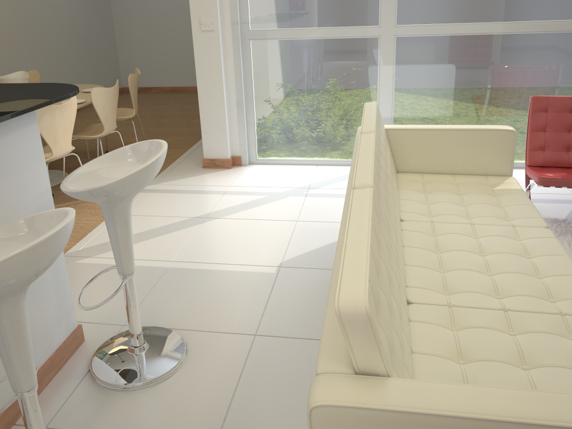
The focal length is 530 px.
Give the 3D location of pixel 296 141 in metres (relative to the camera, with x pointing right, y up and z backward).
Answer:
(0.10, 0.70, -5.11)

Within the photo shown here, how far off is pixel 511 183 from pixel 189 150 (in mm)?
3550

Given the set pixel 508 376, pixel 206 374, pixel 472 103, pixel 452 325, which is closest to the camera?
pixel 508 376

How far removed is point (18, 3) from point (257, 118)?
3.90 m

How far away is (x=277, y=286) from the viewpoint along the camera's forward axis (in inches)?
122

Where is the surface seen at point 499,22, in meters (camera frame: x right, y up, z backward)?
(1.78, 1.61, -4.41)

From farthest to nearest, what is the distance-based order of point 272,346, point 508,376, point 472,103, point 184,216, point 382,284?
point 472,103 > point 184,216 > point 272,346 > point 508,376 > point 382,284

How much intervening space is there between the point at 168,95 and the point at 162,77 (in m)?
0.41

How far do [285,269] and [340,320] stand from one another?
2.05m

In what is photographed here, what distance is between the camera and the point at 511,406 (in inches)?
45.6

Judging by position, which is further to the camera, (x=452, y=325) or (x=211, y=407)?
(x=211, y=407)

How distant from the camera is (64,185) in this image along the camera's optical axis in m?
2.11

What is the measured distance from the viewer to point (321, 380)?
126 centimetres

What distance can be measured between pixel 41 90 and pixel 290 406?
1.76 meters

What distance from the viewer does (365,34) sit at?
181 inches

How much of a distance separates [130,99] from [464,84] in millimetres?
5939

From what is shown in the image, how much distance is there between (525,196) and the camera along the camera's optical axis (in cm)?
306

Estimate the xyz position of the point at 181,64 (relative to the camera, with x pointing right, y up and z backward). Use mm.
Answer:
(-1808, 2585, -9110)

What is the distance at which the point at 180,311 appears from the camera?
9.49 feet

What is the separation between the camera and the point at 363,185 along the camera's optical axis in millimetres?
1937

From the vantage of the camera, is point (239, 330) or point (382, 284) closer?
point (382, 284)

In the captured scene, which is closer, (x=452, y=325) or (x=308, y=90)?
(x=452, y=325)

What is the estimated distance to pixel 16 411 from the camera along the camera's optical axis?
2189 mm
